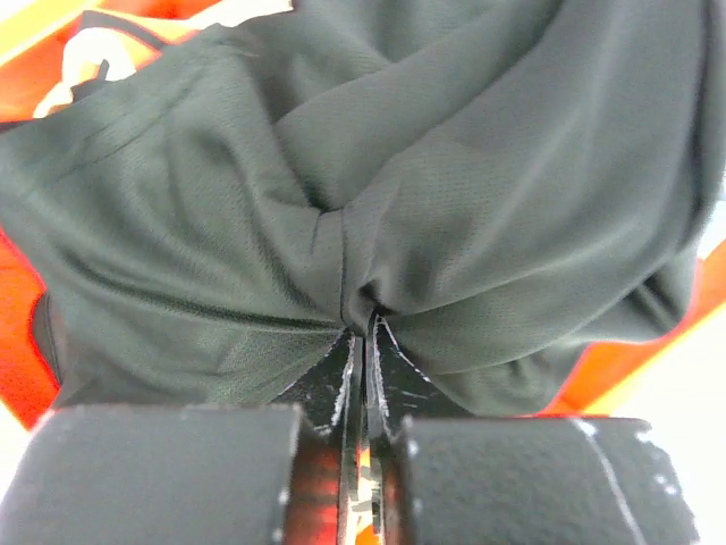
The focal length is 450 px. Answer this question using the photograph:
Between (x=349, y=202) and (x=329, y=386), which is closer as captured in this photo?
(x=329, y=386)

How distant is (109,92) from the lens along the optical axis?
5.42 inches

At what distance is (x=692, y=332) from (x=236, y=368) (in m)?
0.230

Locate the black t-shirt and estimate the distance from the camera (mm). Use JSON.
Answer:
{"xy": [455, 169], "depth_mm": 120}

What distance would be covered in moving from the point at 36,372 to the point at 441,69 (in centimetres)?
21.4

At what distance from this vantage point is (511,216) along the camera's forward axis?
0.126m

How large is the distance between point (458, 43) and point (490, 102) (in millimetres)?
21

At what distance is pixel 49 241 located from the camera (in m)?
0.135

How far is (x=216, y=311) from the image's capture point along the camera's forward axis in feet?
0.437

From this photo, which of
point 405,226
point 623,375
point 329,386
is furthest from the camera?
point 623,375

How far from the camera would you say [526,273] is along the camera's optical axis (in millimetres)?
128

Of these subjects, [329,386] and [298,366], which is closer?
[329,386]

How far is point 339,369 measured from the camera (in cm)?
10.0

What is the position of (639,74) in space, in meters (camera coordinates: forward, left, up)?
(0.135, -0.083, 0.061)

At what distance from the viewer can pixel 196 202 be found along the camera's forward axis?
0.129m

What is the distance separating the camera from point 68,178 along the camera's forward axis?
0.133 meters

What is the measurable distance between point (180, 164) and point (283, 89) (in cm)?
4.0

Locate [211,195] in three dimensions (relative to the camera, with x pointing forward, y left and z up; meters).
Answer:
(0.128, 0.046, 0.023)
